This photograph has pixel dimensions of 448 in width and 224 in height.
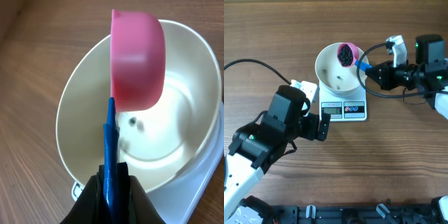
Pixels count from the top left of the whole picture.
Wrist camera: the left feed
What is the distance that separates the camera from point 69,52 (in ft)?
1.48

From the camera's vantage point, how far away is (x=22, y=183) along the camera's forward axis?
39.6 centimetres

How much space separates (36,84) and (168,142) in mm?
386

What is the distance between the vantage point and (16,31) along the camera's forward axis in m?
0.71

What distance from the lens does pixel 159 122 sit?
0.22m

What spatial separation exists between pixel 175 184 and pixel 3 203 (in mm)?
373

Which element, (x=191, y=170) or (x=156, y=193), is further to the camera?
(x=156, y=193)

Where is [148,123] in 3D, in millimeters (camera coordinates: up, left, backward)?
(-13, -41, -228)

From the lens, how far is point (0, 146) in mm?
499

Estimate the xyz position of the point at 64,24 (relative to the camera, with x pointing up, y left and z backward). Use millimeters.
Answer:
(223, 121, -513)

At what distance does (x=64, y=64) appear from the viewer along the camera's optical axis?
44.8cm

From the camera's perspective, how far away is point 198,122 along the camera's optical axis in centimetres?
18.7

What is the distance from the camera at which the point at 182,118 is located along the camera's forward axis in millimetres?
206

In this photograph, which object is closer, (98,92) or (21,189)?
(98,92)

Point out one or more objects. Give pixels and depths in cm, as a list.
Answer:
- pink scoop [136,62]: 11.9 cm

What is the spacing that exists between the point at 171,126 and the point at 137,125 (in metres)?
0.04

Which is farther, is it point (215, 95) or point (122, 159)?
point (122, 159)
